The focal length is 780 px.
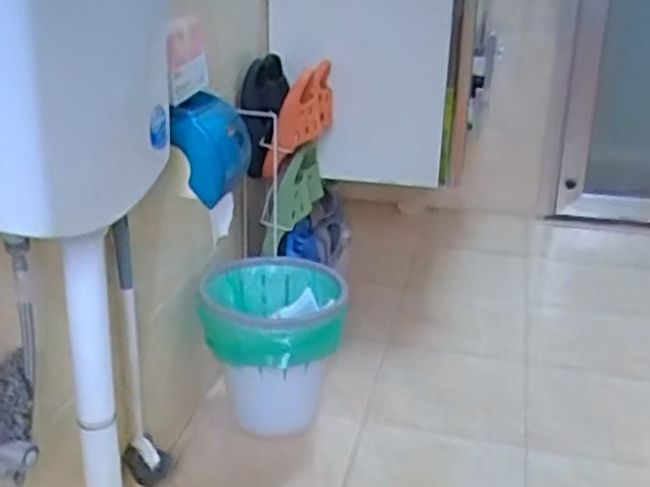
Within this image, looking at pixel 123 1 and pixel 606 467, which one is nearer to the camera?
pixel 123 1

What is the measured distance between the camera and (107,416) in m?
0.993

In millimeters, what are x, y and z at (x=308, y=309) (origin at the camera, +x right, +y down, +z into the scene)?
(-31, 123, 1452)

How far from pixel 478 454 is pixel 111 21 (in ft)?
3.104

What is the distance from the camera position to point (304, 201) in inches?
62.77

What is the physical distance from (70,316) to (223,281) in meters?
0.521

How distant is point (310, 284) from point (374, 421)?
28.1 cm

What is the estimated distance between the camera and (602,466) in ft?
4.622

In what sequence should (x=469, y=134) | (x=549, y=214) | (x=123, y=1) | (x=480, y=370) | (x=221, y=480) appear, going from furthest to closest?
(x=549, y=214) > (x=469, y=134) > (x=480, y=370) > (x=221, y=480) > (x=123, y=1)

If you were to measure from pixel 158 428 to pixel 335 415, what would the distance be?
1.107ft

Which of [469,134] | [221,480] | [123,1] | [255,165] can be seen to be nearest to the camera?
[123,1]

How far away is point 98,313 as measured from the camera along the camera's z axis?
0.924 m

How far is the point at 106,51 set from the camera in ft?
3.972

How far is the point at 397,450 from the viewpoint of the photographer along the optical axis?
1.346 m

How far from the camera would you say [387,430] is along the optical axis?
1.380 meters

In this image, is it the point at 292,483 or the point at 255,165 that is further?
the point at 255,165

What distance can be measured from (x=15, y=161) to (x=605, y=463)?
114.3 centimetres

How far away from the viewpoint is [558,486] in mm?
1325

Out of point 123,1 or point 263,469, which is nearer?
point 123,1

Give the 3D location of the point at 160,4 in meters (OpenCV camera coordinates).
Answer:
(-0.224, -0.326, 1.051)

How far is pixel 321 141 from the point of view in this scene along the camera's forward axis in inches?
64.80

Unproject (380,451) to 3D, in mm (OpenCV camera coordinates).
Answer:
(94, 357, 1342)

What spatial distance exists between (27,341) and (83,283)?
0.292 ft
